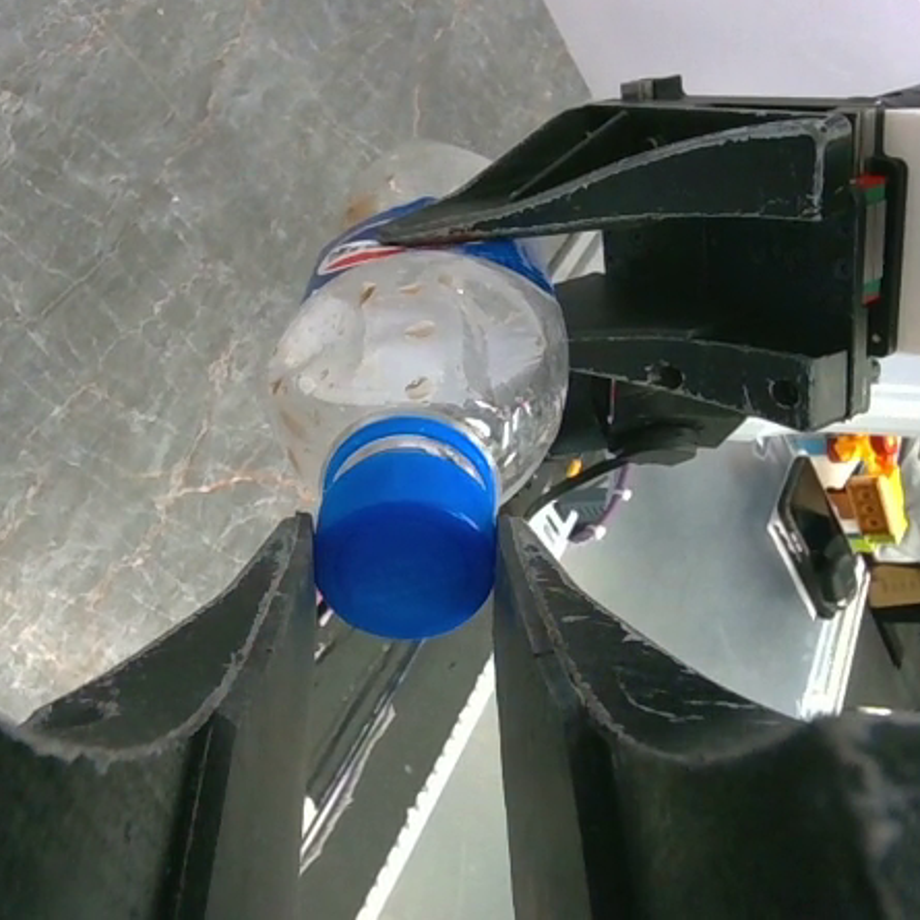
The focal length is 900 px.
Grasp planning: width of the blue cap at pixel x=408, y=507 (millimeters)?
Answer: about 27mm
Please report the distance between the lens and the blue cap at pixel x=408, y=507. Give it in millimeters.
Answer: about 134mm
